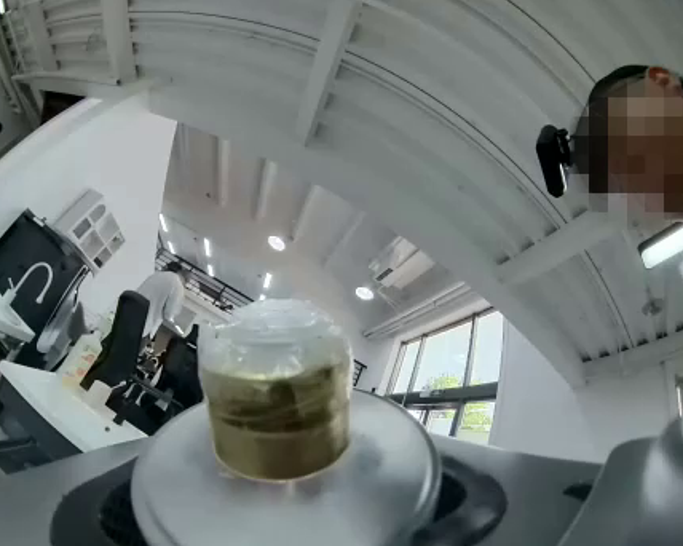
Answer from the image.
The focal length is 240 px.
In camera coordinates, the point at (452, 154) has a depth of 152 cm.
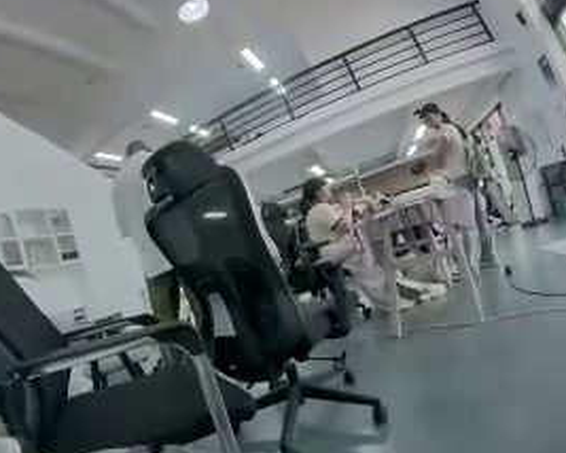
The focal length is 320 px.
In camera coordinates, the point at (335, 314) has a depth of 113 cm.
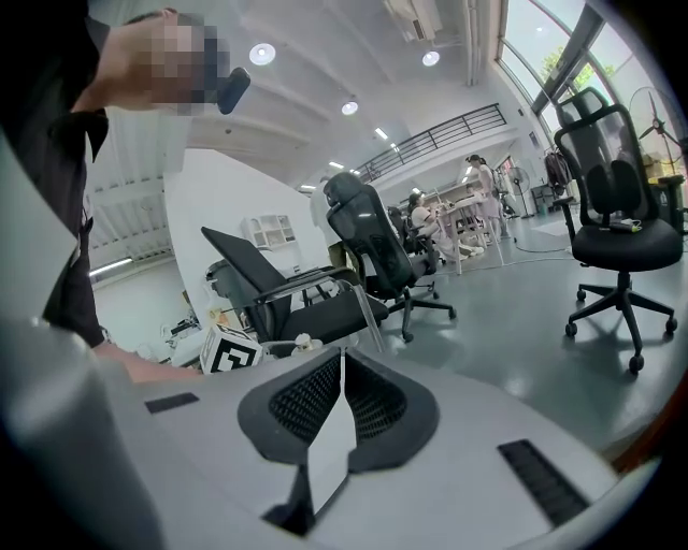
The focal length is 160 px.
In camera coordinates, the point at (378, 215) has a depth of 84 cm.
